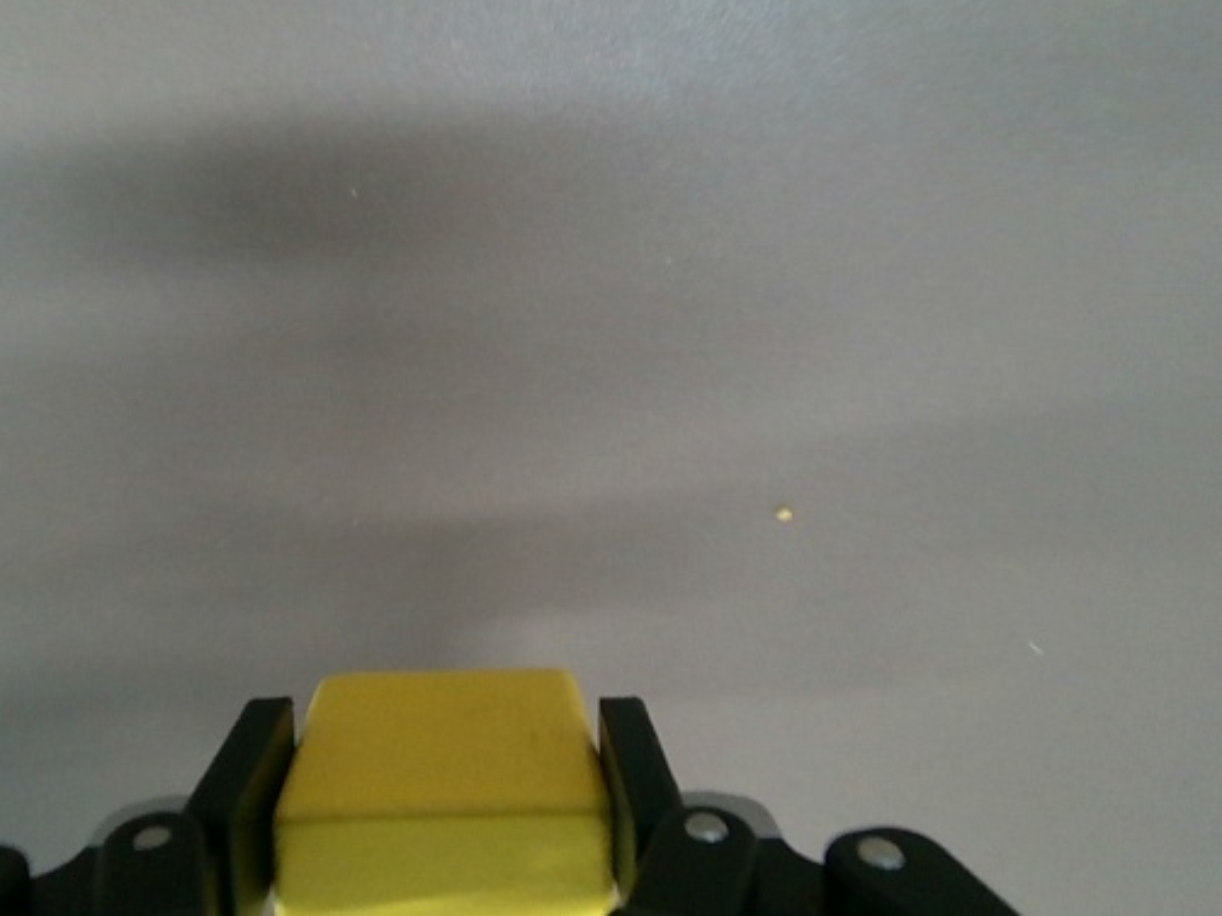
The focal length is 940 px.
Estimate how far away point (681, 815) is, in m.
0.12
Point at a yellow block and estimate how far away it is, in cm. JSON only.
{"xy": [440, 810], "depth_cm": 13.6}
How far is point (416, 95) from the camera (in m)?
0.20
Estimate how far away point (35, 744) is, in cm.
26.1
